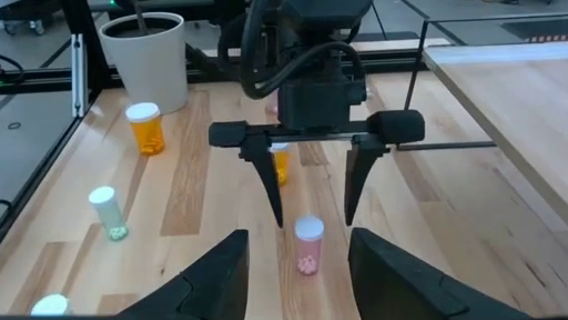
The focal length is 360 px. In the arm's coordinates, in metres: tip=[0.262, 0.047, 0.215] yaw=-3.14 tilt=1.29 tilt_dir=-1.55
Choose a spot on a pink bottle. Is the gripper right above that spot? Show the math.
Pink bottle: pixel (310, 225)
Going straight down, the gripper lands: below the picture
Gap right in the picture ≈ 0.018 m
Gap up in the picture ≈ 0.168 m
Picture right, in the arm's axes = (cos(yaw), sin(yaw)) = (cos(-3.14), sin(-3.14)) = (-1.000, -0.002)
Picture up, in the arm's axes = (-sin(yaw), cos(yaw)) = (0.002, -1.000)
Move = gap right · picture right + gap up · picture up = 0.018 · (-1.000, -0.002) + 0.168 · (0.002, -1.000) = (-0.018, -0.168) m
New position = tip + move = (0.262, 0.047) + (-0.018, -0.168) = (0.244, -0.121) m
Length of the move = √((-0.018)² + (-0.168)²) = 0.169 m
Lined up (within 0.02 m)? 0.169 ≥ 0.02, so no
